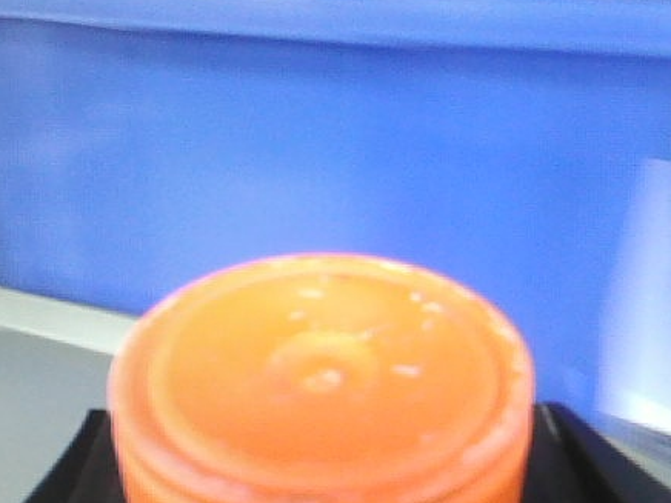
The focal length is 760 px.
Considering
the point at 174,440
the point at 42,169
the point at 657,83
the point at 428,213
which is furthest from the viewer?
the point at 42,169

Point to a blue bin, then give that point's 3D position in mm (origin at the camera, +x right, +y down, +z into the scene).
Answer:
(283, 122), at (-20, -50, 294)

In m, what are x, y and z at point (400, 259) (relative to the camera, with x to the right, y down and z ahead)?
(0.026, 0.003, 0.302)

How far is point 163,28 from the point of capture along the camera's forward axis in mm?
287

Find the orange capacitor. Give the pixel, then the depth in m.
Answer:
[322,366], 0.080 m

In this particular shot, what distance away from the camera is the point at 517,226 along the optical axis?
0.915ft

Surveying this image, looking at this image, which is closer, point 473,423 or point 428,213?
point 473,423

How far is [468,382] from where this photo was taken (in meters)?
0.078

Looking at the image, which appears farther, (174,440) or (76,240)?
(76,240)

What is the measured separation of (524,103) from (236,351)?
20.1 cm

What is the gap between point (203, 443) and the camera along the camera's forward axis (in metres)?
0.070

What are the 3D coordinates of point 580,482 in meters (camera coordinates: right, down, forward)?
(0.032, 0.030, 0.101)

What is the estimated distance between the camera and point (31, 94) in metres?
0.333

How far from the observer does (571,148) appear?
0.852 feet

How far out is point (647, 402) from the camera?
30.7 cm

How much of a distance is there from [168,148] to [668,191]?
19.3cm

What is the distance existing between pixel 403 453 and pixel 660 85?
0.209 metres

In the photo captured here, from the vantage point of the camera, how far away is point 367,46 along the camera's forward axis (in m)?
0.267

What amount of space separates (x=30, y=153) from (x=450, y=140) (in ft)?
0.644
